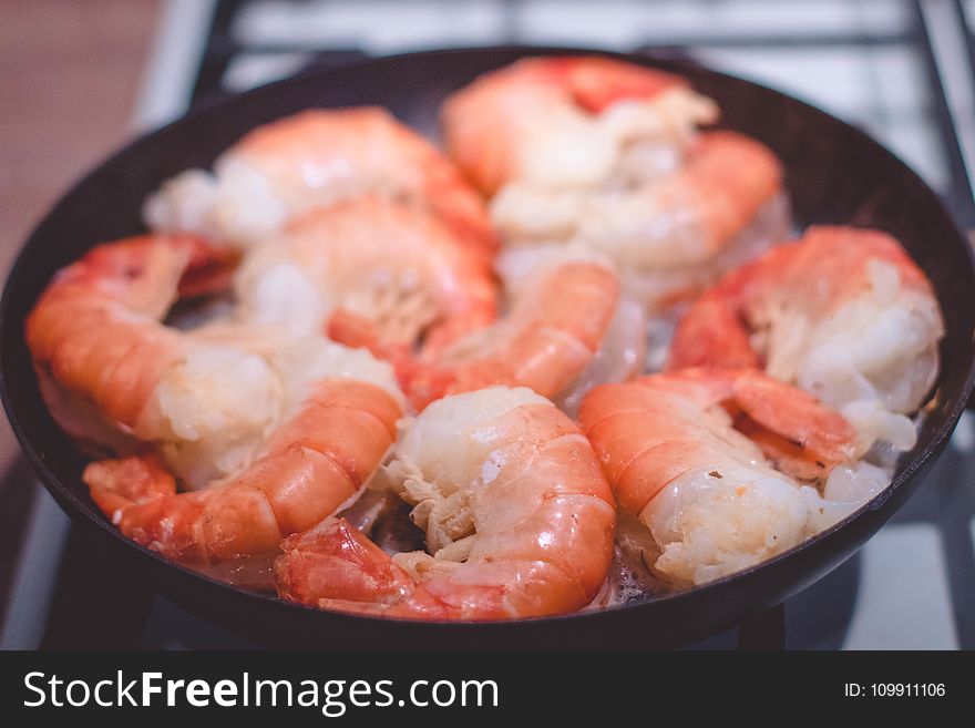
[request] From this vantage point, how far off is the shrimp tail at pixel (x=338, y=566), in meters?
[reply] 0.365 meters
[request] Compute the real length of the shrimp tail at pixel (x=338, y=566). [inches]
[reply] 1.3 inches
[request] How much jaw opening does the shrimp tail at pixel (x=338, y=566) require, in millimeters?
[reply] 20 millimeters
